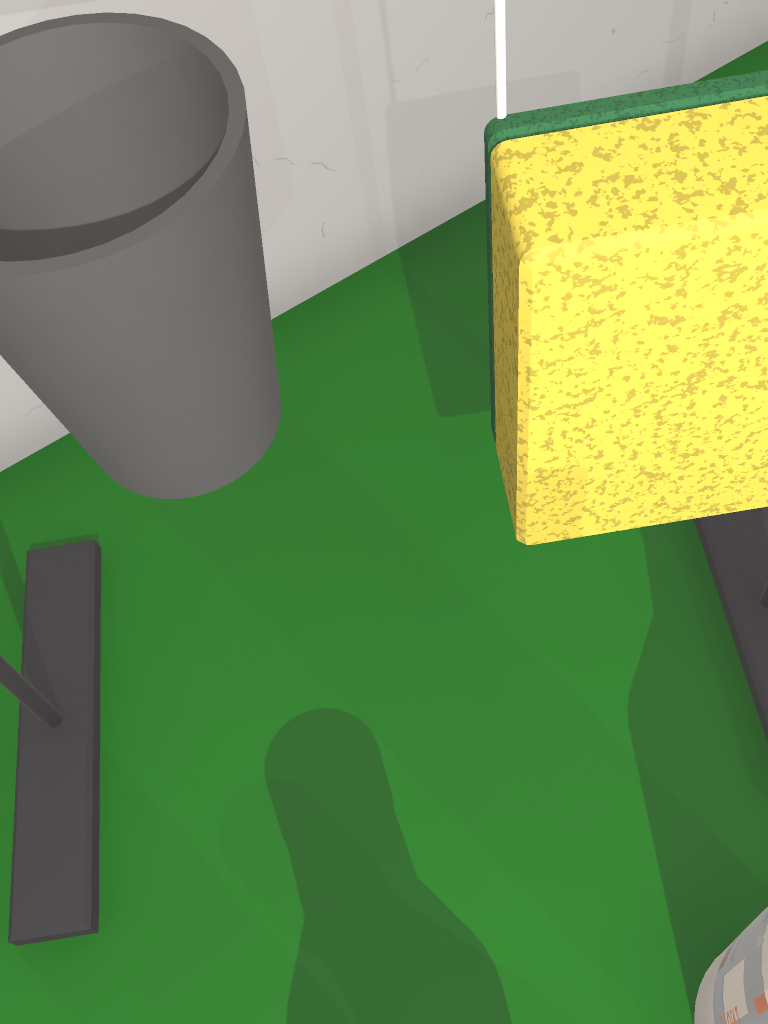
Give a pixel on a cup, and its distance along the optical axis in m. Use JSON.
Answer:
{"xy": [152, 296], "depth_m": 0.181}

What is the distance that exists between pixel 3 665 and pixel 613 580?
236mm

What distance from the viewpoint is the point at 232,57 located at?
0.412m

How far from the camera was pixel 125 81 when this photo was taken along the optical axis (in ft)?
0.686

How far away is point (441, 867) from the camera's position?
0.388 meters

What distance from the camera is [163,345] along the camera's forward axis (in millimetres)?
193

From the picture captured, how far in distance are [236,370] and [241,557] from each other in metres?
0.254

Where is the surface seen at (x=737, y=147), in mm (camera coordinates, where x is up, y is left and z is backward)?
(66, -64, -194)

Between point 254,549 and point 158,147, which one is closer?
point 158,147

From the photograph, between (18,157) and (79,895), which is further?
(79,895)

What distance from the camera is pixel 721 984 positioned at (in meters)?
0.309

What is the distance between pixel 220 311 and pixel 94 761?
267mm

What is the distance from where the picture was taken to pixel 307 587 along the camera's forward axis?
1.482 ft

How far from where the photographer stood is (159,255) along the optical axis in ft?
0.573

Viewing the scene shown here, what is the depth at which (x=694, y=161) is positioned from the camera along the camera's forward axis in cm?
19.3

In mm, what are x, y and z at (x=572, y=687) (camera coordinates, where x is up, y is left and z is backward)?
(-68, -73, -417)

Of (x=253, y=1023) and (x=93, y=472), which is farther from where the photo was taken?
(x=93, y=472)

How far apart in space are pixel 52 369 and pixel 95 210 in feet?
0.172
